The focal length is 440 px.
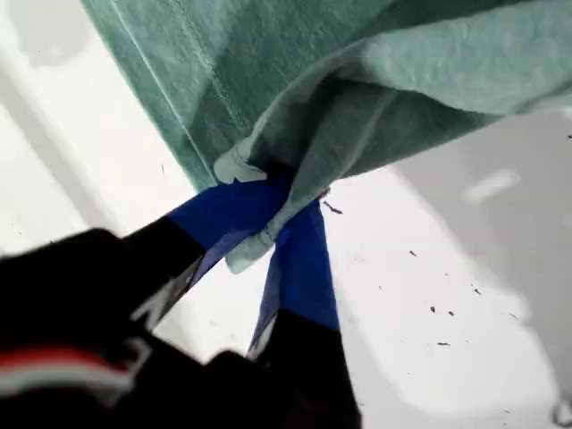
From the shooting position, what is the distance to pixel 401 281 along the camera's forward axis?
22.3cm

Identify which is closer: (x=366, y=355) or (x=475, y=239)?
(x=475, y=239)

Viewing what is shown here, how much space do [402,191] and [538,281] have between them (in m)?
0.07

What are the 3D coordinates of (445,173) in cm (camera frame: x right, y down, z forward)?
(6.4, -1.6, 17.4)

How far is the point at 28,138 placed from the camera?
0.914 ft

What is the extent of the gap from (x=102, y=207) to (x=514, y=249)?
0.24m

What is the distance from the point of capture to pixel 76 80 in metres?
0.23

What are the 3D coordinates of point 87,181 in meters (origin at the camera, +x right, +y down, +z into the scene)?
(-0.126, -0.021, 0.282)

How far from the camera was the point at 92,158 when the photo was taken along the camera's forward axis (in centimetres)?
26.4

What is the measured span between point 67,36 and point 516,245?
0.22m

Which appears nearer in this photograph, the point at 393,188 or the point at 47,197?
the point at 393,188

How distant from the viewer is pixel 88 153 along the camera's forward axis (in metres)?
0.26

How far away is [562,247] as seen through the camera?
0.17m

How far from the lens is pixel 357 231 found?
0.698 ft

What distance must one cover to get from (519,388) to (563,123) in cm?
15.8

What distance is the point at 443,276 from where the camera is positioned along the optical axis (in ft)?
0.69

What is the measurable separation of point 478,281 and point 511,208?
0.04 metres

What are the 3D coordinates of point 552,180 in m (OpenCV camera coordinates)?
(0.096, -0.013, 0.159)

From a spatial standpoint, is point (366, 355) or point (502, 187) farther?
point (366, 355)

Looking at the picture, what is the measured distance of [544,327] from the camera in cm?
20.3

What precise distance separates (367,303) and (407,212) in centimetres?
7.2
